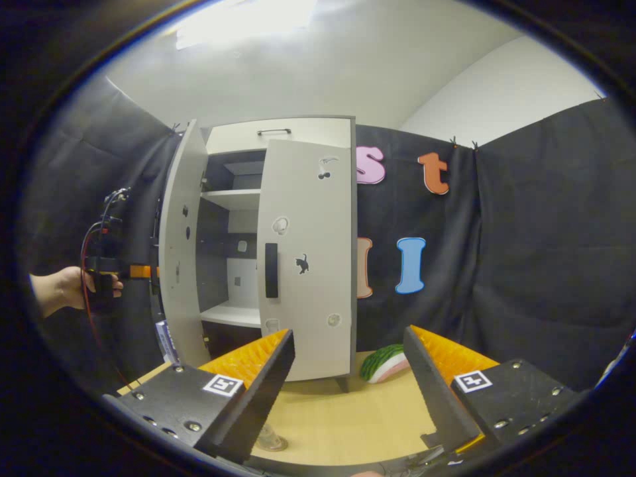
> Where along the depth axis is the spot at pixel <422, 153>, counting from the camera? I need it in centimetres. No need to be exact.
103 cm
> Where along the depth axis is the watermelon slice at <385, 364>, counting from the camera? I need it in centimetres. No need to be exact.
66 cm
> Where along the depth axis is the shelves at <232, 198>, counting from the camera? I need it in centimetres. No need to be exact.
69 cm
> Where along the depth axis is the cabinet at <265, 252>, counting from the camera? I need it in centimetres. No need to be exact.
52 cm
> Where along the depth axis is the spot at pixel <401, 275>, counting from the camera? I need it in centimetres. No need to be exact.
97 cm
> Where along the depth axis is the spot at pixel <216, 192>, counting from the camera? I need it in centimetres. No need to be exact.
64 cm
